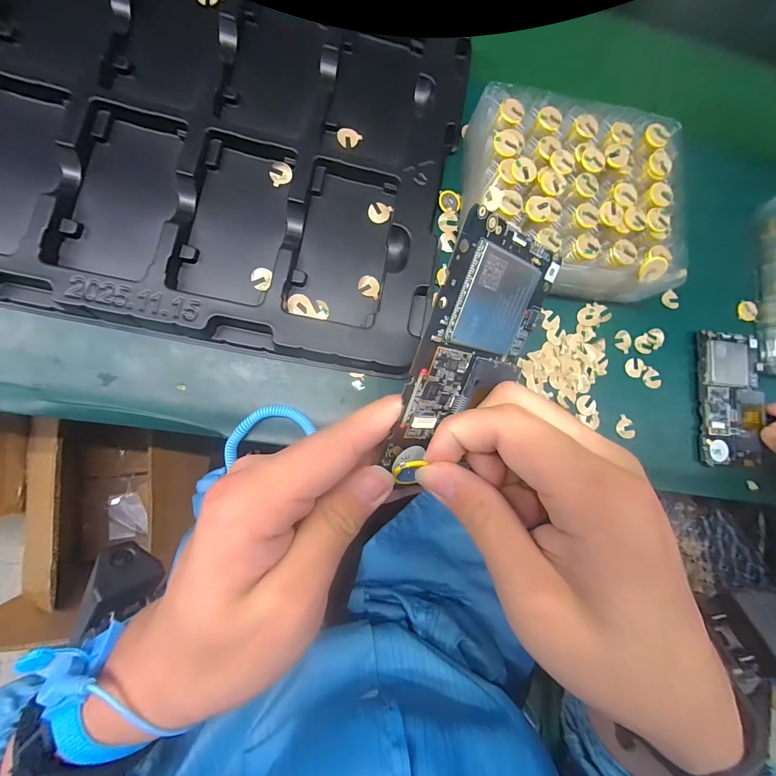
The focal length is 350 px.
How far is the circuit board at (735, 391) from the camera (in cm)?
33.1
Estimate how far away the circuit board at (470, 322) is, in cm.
16.1
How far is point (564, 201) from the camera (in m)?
0.270
